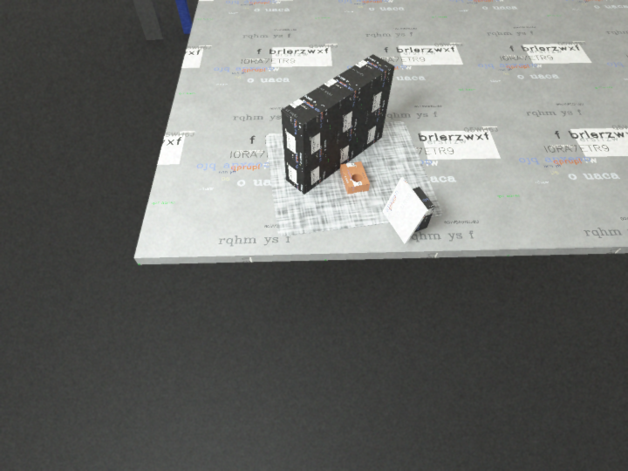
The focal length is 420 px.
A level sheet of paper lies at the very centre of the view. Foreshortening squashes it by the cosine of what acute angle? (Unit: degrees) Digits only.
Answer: 35
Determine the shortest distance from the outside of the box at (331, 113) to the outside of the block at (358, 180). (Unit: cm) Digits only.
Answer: 0.7
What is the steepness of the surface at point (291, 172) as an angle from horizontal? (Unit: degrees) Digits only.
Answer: 90
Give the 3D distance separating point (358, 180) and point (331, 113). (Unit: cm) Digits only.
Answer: 17.8
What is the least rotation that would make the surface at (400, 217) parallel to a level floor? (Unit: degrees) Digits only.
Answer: 74
